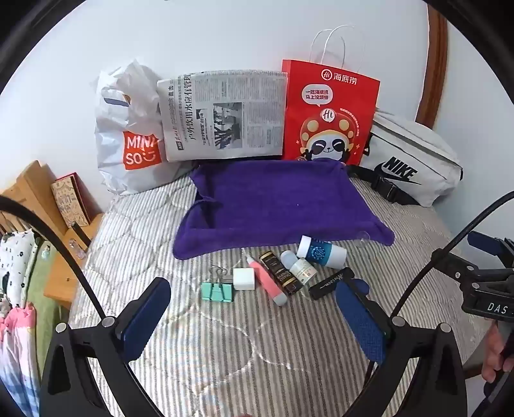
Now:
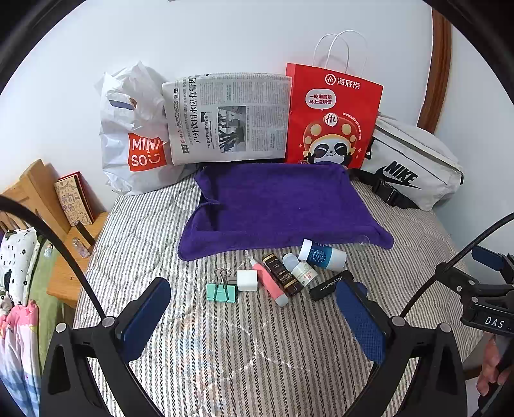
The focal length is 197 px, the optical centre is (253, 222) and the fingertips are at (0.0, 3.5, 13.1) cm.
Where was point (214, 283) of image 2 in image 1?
[210, 282]
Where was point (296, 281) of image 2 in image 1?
[295, 279]
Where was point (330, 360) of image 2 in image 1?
[330, 361]
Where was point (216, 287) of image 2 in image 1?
[212, 286]
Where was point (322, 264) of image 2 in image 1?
[322, 261]
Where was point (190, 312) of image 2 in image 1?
[185, 312]
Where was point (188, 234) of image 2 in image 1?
[183, 232]
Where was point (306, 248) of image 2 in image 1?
[304, 245]
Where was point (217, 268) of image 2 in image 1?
[213, 266]
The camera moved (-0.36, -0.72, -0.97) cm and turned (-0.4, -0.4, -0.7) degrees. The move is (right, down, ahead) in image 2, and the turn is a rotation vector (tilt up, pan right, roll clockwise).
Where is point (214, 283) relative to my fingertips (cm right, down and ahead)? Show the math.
In image 1: (210, 282)
Lens distortion: small
Without the rotation = (210, 282) rotated by (0.4, 0.4, 0.7) degrees = (211, 280)
Disparity in x = 211 - 214 = -3 px, too small to triangulate
Depth by eye: about 27.2 cm
Right of the camera: about -5.6 cm
Down from the camera: about 8.8 cm
From the fingertips = (right, down, depth) - fingertips = (-5.6, 8.8, 27.2) - (0.0, 3.5, 13.1) = (-5.6, 5.3, 14.1) cm
Is that point where the fingertips would close? no
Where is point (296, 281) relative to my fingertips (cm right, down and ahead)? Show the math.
In image 1: (295, 279)
Lens distortion: small
Without the rotation = (295, 279) rotated by (0.4, 0.4, 0.7) degrees = (296, 278)
Disparity in y = 278 - 281 = -3 px, too small to triangulate
Depth by eye: about 27.9 cm
Right of the camera: about 6.4 cm
Down from the camera: about 8.7 cm
From the fingertips = (right, down, depth) - fingertips = (6.4, 8.7, 27.9) - (0.0, 3.5, 13.1) = (6.4, 5.2, 14.8) cm
Is that point where the fingertips would close? no
